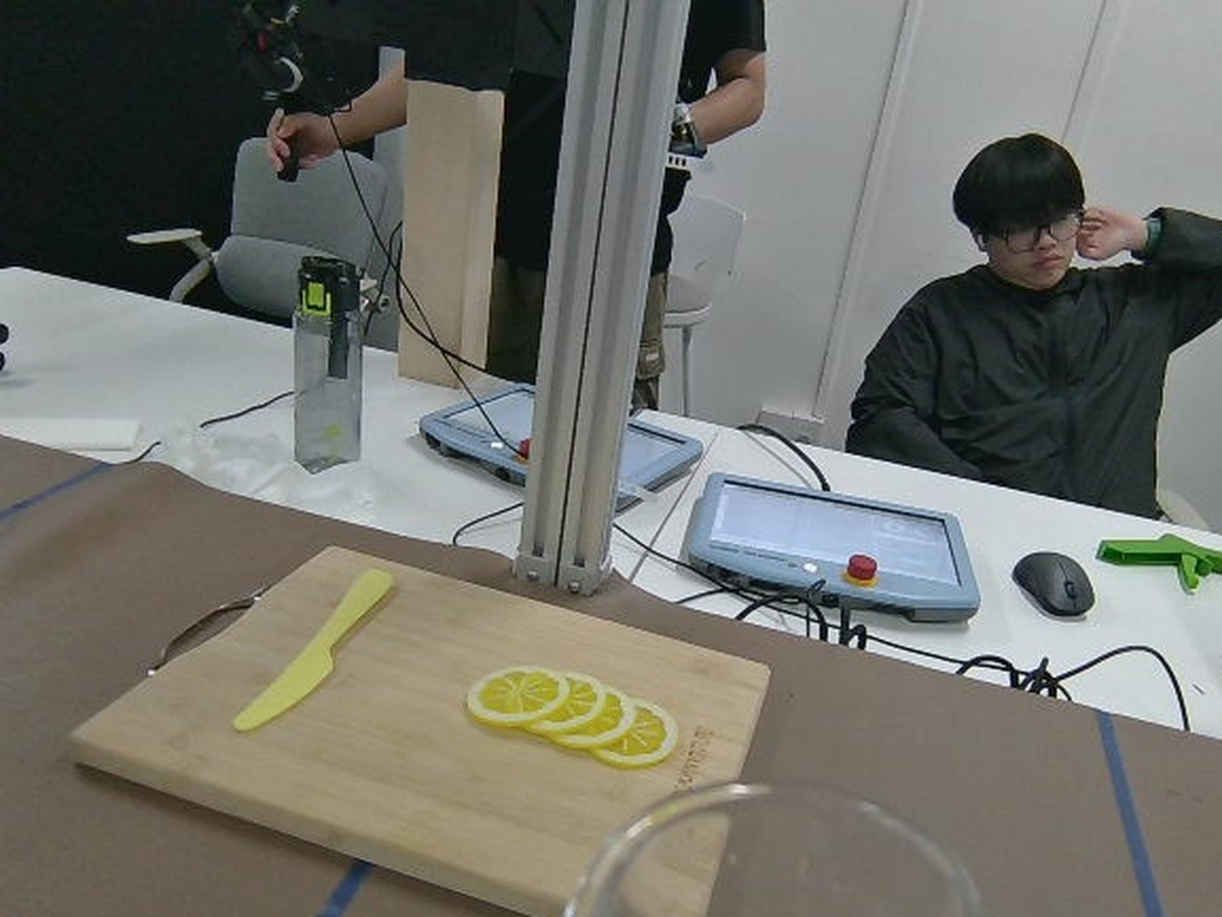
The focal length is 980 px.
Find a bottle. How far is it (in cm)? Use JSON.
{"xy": [327, 337], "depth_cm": 99.9}
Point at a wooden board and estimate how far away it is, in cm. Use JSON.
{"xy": [378, 771], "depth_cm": 51.0}
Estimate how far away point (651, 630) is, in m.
0.69
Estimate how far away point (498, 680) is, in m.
0.59
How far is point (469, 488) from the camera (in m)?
1.11
